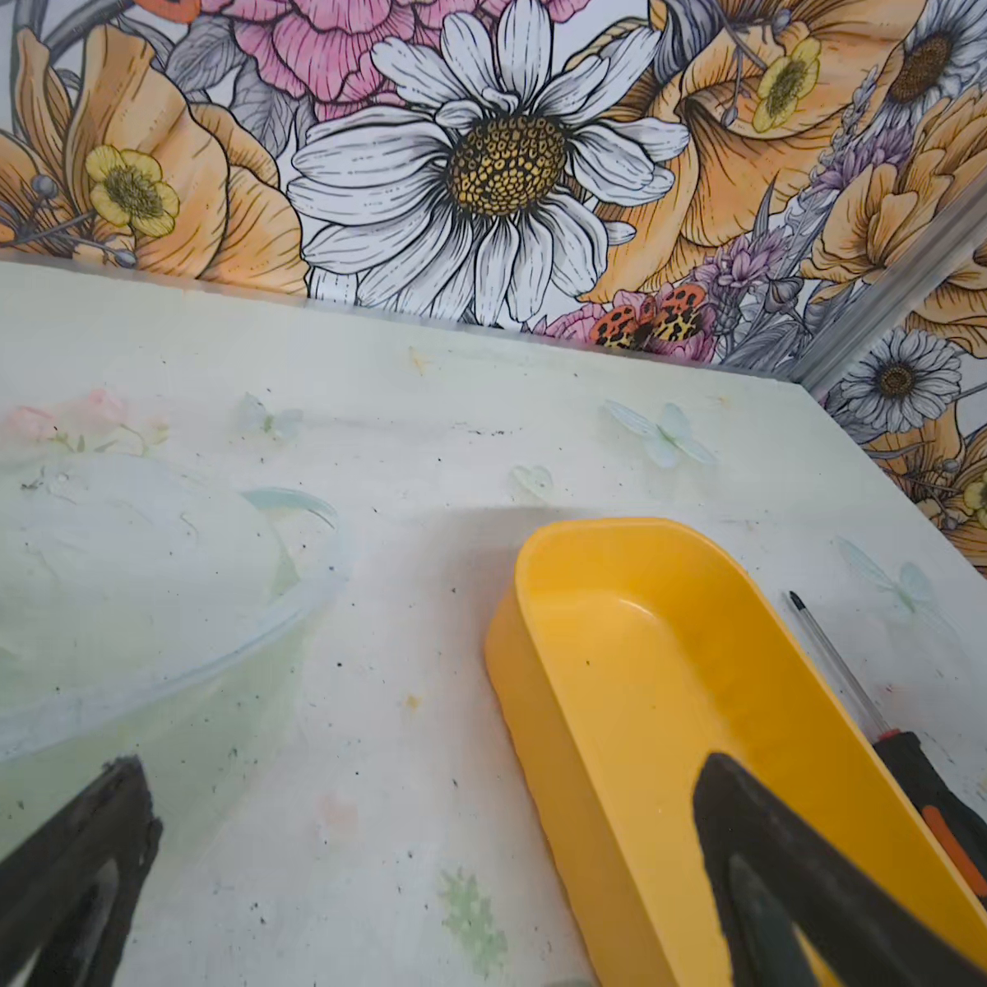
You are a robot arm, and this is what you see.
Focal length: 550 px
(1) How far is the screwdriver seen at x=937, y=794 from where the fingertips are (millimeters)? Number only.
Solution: 399
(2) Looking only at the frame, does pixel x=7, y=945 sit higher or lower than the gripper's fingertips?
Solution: lower
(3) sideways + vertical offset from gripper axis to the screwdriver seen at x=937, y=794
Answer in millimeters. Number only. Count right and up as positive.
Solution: [300, -216]
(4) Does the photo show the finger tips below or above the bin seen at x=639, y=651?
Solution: below
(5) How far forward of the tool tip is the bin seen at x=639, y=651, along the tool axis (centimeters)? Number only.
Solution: 19.1
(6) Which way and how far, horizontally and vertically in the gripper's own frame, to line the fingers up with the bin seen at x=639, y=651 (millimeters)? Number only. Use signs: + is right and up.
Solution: [126, -148]
